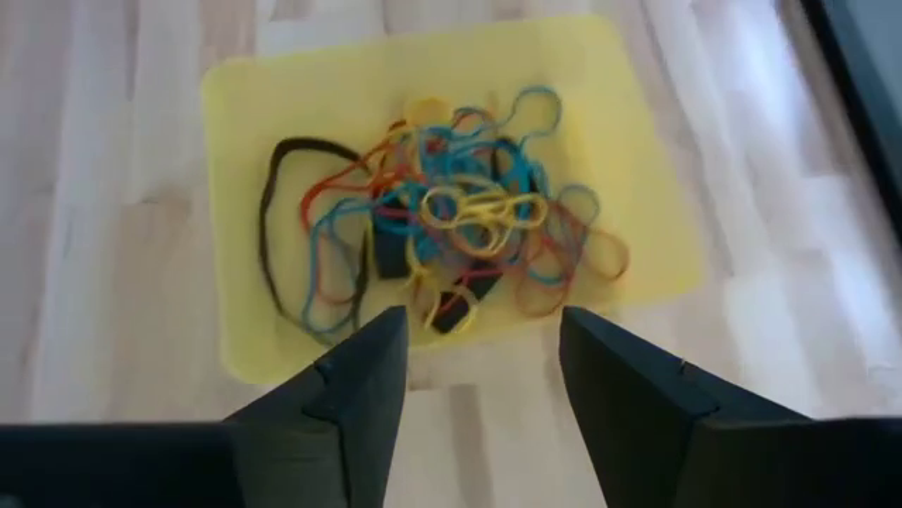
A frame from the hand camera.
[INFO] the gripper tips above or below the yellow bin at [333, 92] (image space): below
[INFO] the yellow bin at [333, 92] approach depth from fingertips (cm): 25.7
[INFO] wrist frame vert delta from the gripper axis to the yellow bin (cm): 4.8 up
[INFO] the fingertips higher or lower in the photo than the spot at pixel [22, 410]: higher
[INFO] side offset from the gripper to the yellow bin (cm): 9.5 left
